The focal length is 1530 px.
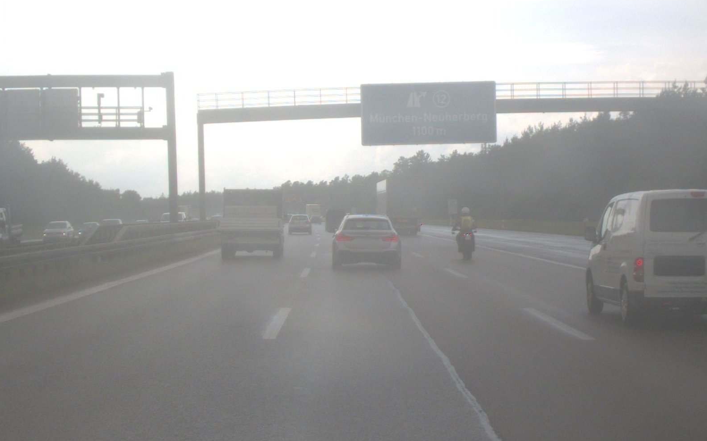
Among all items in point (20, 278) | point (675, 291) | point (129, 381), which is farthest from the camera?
point (20, 278)

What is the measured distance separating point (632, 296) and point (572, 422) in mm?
7799

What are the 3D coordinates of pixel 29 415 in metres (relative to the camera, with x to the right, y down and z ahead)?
(-2.36, 1.42, 11.19)

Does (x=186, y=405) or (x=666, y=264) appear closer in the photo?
(x=186, y=405)

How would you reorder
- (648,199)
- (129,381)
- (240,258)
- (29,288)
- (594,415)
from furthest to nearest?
(240,258)
(29,288)
(648,199)
(129,381)
(594,415)

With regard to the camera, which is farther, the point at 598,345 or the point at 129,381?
the point at 598,345

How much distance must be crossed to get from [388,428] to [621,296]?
28.9ft

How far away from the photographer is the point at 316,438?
1021cm

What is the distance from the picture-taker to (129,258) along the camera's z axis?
4013cm

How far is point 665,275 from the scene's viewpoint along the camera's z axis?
18.6 metres

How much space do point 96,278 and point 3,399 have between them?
21080 mm

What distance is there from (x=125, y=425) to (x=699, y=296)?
961 centimetres

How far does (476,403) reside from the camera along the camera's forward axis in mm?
11910

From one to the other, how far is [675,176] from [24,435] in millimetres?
10804

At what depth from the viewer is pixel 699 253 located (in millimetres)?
18605

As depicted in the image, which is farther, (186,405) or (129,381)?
(129,381)

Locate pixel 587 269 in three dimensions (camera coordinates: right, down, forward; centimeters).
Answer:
(286, 60, 1876)

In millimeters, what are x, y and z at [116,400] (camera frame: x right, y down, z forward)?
(-1884, 1419, 12151)

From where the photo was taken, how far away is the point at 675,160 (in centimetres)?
1861

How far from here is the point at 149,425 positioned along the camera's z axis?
1084cm

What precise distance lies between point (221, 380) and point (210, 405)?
1728 mm

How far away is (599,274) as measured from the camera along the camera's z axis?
1871 cm

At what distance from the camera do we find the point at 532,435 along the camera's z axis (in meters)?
10.2
